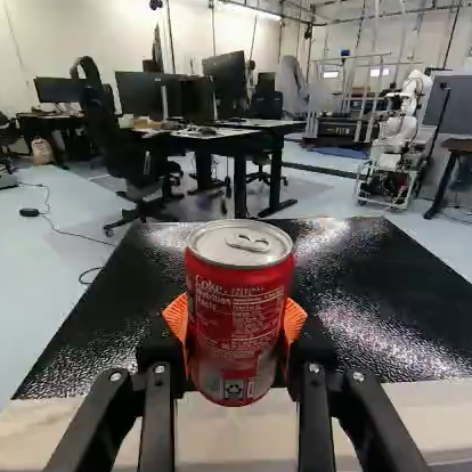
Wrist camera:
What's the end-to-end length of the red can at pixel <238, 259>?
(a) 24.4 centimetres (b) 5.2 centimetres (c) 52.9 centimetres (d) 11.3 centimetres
(d)
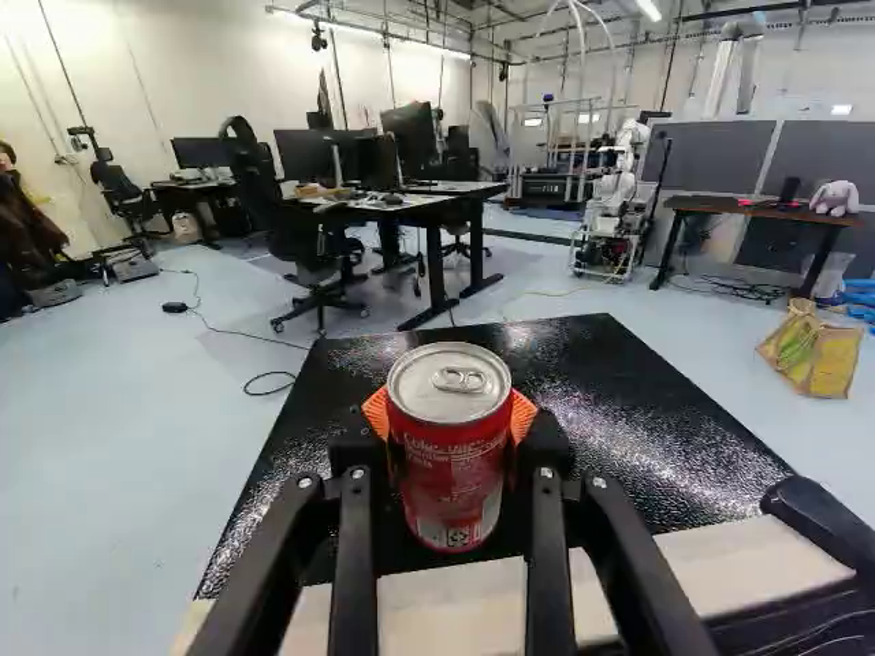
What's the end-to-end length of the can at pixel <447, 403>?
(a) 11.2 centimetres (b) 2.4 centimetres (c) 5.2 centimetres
(a)
